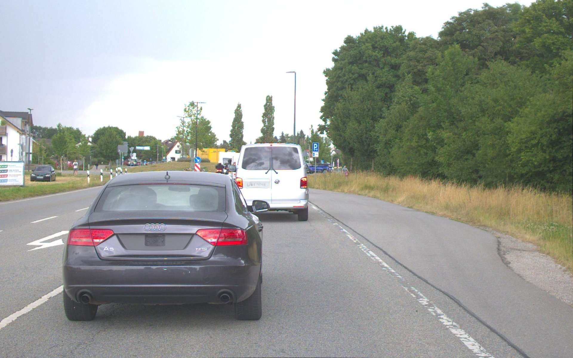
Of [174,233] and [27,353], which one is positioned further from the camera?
[174,233]

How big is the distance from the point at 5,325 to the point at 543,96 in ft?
118

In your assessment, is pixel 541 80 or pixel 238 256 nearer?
pixel 238 256

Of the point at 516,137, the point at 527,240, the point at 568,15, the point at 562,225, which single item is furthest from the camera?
the point at 568,15

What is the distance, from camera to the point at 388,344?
28.2ft

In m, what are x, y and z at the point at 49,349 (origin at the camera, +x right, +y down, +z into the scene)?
(-1.91, 1.40, 8.30)

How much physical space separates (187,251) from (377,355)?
183 centimetres

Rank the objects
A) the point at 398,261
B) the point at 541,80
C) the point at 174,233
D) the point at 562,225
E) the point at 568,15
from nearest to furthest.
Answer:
the point at 174,233, the point at 398,261, the point at 562,225, the point at 541,80, the point at 568,15

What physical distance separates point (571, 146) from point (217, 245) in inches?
1257

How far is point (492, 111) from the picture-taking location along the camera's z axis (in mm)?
48414

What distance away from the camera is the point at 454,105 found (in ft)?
171

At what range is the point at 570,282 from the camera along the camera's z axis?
1401cm

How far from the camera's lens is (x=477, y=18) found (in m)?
73.5

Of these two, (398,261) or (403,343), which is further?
(398,261)

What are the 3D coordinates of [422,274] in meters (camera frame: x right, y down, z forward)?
(1.88, 1.34, 13.93)

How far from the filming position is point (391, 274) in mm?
13891

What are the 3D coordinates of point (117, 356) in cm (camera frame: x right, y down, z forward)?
(-131, 140, 797)

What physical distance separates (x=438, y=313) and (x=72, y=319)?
363 cm

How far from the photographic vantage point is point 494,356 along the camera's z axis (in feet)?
26.5

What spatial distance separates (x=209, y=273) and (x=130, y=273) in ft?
2.15

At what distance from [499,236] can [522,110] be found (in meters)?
21.5

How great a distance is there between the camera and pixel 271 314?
10.2 meters

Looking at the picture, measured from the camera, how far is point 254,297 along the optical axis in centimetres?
871
